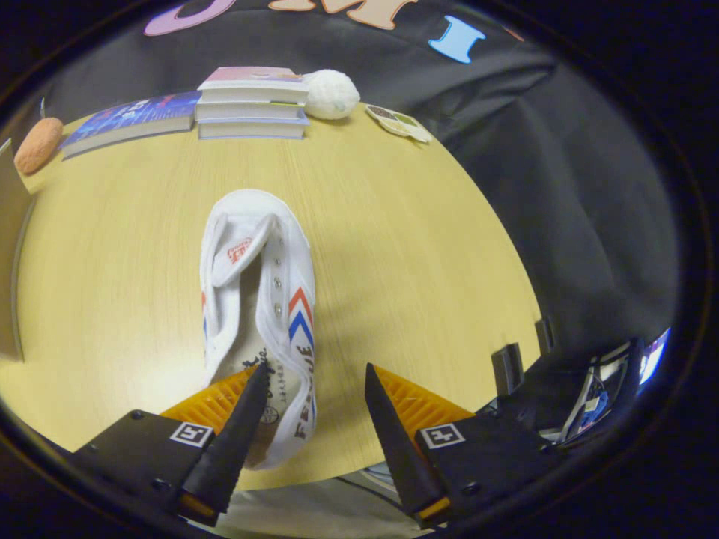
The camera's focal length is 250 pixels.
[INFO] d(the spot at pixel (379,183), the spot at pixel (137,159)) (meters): 0.372
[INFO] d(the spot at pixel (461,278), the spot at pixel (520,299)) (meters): 0.159
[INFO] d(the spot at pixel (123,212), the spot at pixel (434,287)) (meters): 0.388
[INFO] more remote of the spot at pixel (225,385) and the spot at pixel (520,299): spot at pixel (520,299)
